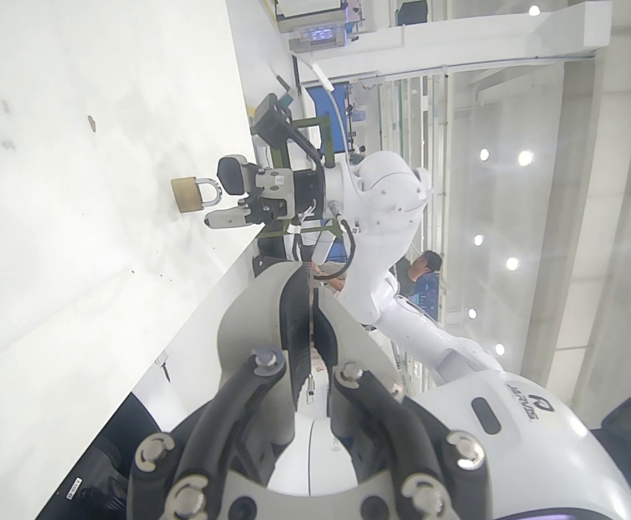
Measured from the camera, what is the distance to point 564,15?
3073 millimetres

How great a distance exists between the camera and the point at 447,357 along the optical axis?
64.0cm

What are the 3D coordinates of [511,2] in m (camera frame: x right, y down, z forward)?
(2.502, -3.306, 4.006)

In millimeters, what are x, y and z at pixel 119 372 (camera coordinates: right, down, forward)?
(-187, 107, 287)

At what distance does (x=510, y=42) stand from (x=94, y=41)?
4665mm

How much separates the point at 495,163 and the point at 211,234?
5.193 m

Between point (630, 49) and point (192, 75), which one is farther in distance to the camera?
point (630, 49)

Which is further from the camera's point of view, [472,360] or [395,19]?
[395,19]

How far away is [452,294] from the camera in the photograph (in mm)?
5703

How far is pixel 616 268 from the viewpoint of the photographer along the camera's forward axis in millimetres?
3225

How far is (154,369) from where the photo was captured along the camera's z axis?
746 millimetres

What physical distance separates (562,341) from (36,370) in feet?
16.242

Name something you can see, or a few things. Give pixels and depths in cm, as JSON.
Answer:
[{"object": "padlock", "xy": [189, 193], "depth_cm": 43.0}]

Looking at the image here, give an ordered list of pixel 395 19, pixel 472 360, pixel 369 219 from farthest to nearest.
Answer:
pixel 395 19, pixel 472 360, pixel 369 219

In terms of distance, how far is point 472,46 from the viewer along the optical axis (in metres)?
3.731

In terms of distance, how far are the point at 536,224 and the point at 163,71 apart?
15.865 ft

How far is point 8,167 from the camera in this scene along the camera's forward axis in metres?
0.207

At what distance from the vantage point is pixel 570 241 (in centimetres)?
358.9
